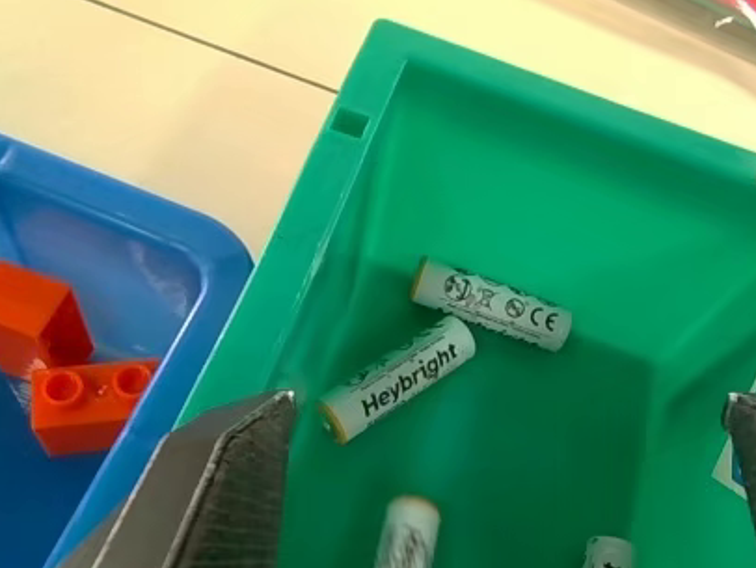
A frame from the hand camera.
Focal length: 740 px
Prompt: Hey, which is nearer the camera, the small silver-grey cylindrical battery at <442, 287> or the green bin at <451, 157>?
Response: the green bin

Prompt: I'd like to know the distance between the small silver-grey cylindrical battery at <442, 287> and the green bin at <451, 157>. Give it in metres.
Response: 0.04 m

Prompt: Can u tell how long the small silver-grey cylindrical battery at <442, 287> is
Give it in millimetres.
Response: 51 mm

